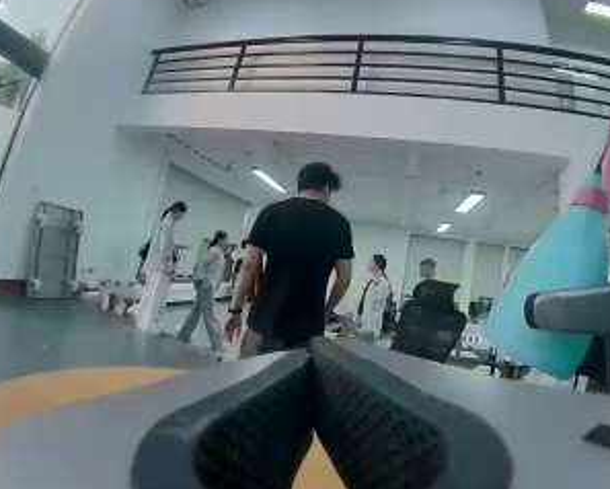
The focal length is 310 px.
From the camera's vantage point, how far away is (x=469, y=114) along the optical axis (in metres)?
2.300

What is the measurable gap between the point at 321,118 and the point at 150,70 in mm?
2680

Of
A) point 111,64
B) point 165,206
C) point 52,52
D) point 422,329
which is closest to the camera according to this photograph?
point 422,329

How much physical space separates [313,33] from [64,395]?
11.948 ft

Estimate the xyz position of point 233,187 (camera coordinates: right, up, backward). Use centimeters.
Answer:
(-143.4, 110.4, -599.4)

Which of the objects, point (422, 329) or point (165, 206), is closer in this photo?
point (422, 329)

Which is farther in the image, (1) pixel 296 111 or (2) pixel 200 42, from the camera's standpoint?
(2) pixel 200 42

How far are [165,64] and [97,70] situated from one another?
918mm

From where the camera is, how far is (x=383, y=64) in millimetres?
2646

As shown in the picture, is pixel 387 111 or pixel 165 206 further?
pixel 165 206

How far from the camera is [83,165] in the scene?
3123mm

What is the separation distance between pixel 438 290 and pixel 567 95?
7.899 feet

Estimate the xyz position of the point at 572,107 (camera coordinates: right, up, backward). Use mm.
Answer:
(2631, 1238, -2274)

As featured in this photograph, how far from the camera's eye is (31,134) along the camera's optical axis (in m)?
2.465

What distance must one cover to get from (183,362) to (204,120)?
94.77 inches

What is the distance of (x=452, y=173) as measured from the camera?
11.209ft

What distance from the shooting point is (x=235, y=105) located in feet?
9.554

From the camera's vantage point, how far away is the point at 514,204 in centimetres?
399.9

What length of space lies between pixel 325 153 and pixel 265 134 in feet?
3.603

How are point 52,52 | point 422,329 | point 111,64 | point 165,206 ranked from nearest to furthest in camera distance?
point 422,329, point 52,52, point 111,64, point 165,206

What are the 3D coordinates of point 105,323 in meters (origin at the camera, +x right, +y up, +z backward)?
(-2.079, -0.888, -2.967)

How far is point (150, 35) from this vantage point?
11.039 ft

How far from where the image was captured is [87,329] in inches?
102.67
